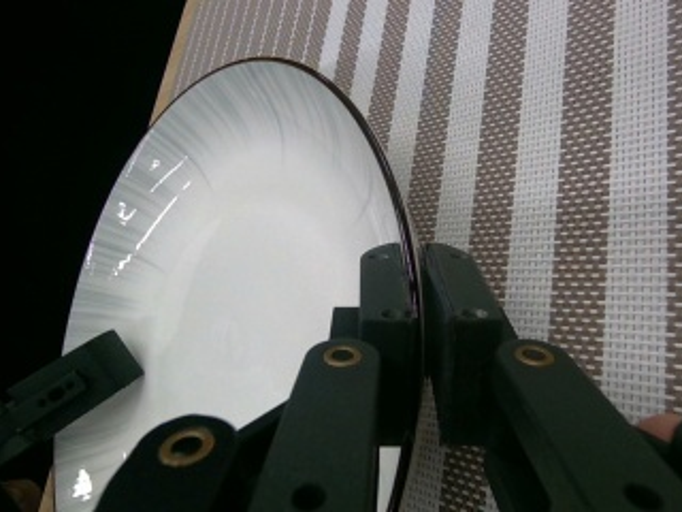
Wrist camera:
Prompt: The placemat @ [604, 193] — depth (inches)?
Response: 3.9

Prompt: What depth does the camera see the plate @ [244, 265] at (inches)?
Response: 6.9

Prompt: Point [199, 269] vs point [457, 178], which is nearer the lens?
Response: point [457, 178]

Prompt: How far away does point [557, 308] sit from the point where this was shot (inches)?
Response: 3.9

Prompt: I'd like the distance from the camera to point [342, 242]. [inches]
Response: 5.3

